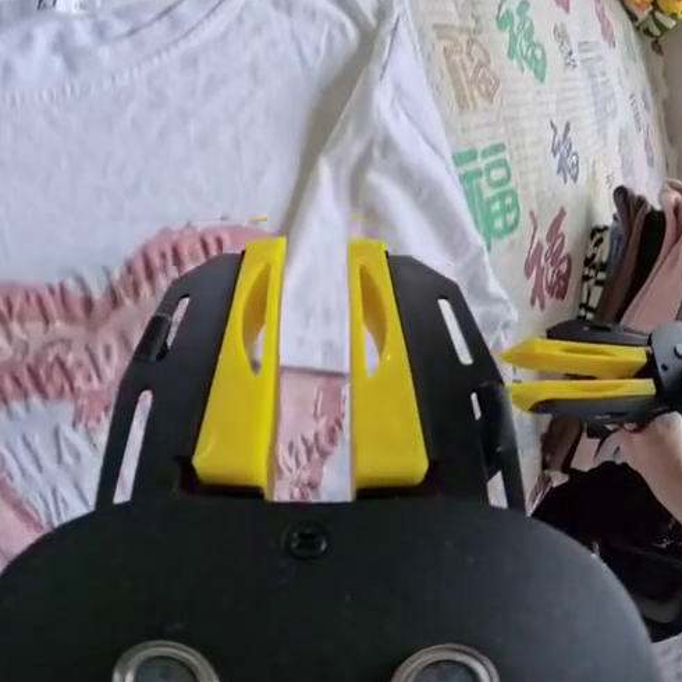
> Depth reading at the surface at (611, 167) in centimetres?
About 54.9 centimeters
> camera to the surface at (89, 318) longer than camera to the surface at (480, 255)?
No
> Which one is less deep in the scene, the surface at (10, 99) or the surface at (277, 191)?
The surface at (10, 99)
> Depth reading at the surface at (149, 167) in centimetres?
About 16.7 centimeters
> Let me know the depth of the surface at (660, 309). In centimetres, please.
About 44.1 centimeters
